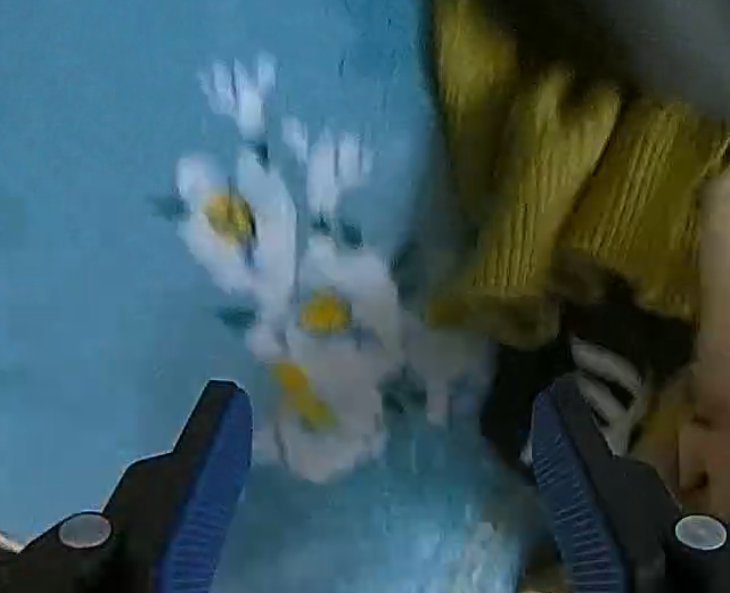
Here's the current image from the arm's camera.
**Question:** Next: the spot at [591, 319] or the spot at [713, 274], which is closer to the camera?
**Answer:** It looks like the spot at [713, 274] is nearer.

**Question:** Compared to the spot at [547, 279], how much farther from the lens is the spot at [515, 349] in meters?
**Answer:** Looks like 0.065 metres.

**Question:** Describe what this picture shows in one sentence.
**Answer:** A gripper with two black and blue jaws is over a blue surface with a white and yellow flower design, with ribbed mustard-coloured fabric and a black and white item on the right.

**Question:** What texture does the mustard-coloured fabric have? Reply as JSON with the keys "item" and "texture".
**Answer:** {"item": "mustard-coloured fabric", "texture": "ribbed"}

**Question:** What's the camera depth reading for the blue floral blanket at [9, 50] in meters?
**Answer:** I'd say 0.209 metres.

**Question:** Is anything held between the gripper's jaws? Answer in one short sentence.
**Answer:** No, the jaws are open and don't appear to be holding anything.

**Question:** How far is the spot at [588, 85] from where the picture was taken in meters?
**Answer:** 0.330 metres, roughly.

